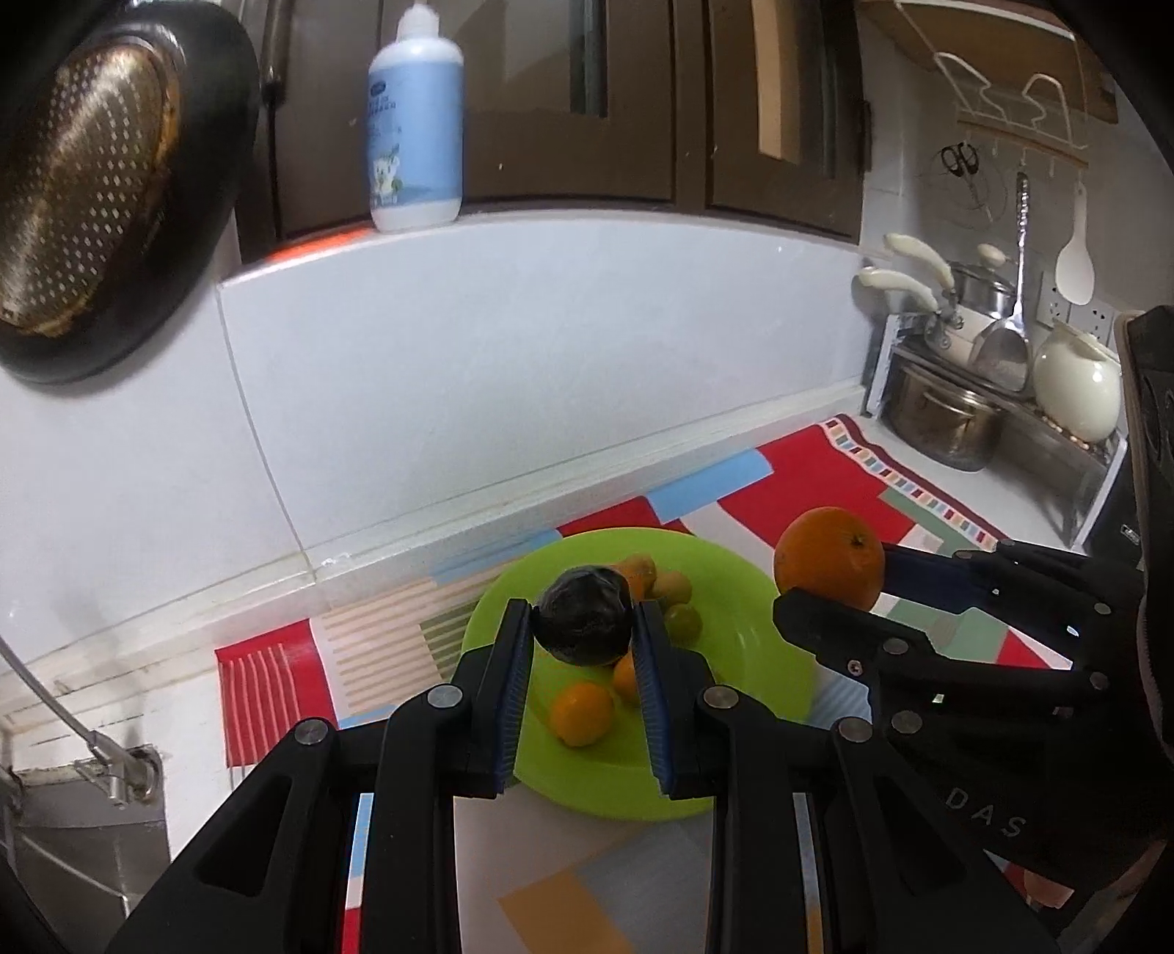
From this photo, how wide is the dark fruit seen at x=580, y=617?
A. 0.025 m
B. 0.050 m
A.
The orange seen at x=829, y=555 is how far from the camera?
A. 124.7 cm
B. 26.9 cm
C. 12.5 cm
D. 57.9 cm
C.
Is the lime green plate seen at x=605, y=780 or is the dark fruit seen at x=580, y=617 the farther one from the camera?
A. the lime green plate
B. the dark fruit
A.
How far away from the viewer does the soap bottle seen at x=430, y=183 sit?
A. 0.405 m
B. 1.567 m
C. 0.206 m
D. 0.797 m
C.
